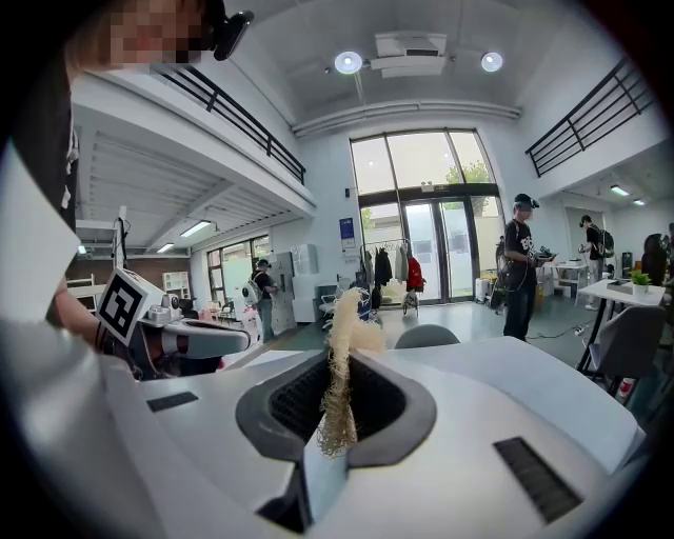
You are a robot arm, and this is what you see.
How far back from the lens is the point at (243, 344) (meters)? 0.17 m
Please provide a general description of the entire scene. The photograph shows a bright, high-ceilinged indoor space with white walls, upper-level railings and a tall glazed entrance, seen through a wide-angle lens. Several people, some wearing caps or head-mounted gear, stand around the room among tables, chairs and a rack of hanging clothes. In the foreground, a pale, fibrous object is positioned at the dark opening of a light grey device.
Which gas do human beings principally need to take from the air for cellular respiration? Oxygen.
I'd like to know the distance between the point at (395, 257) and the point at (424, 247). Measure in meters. 0.87 m
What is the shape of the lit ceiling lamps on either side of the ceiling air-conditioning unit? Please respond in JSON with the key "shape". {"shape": "round"}
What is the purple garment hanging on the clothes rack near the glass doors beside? No purple garment is evident; the brightly coloured one is red.
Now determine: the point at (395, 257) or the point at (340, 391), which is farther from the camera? The point at (395, 257)
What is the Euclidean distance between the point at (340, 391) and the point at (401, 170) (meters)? 4.43 m
